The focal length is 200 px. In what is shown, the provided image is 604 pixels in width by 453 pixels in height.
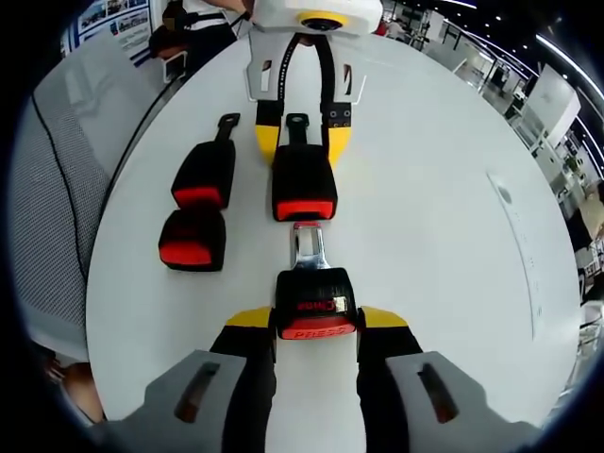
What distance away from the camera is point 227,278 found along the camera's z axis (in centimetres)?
14.2

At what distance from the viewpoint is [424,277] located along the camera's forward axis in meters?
0.156

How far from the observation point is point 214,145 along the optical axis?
17.1cm

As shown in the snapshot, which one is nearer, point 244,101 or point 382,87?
point 244,101

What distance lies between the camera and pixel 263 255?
155 millimetres

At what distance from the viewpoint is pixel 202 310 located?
0.128 meters

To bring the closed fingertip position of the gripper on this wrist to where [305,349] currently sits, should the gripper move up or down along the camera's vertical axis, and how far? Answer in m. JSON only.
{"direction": "down", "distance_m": 0.026}

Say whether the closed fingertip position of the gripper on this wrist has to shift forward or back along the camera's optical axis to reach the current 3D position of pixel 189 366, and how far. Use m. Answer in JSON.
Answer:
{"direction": "back", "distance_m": 0.078}

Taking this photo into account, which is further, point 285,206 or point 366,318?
point 285,206

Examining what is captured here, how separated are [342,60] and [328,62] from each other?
0.037 feet

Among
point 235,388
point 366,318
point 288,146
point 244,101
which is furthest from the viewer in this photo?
point 244,101

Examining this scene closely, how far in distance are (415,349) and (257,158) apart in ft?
0.697

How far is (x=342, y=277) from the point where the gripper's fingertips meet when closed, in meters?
0.033

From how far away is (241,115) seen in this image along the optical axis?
241 millimetres

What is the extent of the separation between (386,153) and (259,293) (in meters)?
0.213

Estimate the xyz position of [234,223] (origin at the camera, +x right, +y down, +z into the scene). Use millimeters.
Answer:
(-64, -3, 165)

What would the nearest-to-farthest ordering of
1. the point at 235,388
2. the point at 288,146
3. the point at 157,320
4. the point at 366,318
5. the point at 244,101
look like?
the point at 235,388 → the point at 366,318 → the point at 157,320 → the point at 288,146 → the point at 244,101

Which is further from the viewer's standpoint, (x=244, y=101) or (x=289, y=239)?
(x=244, y=101)

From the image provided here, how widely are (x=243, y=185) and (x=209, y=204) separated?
42 mm

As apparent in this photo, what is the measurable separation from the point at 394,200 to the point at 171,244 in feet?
0.673

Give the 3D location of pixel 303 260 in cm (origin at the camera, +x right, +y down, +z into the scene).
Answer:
(-0.4, 2.6, 14.7)

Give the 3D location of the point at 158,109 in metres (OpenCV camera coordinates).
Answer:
(-0.291, -0.224, 0.253)

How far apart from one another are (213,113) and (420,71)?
671 millimetres

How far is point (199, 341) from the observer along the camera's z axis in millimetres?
116

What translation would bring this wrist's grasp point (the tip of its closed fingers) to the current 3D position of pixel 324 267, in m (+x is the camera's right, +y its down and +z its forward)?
(0.007, -0.031, 0.021)

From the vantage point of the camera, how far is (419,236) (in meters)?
0.175

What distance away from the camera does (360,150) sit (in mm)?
223
